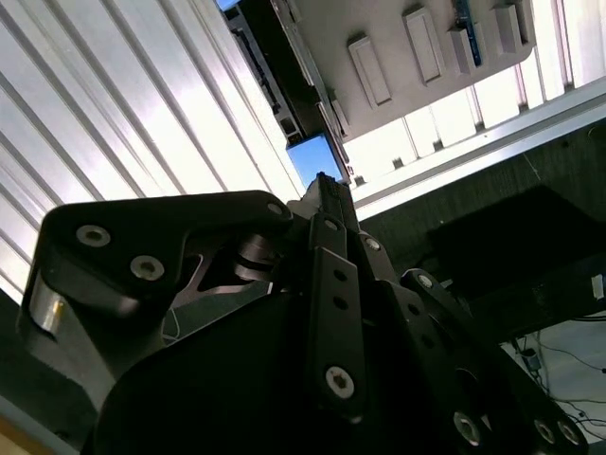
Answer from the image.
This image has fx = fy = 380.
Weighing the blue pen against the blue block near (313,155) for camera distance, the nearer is the blue block.
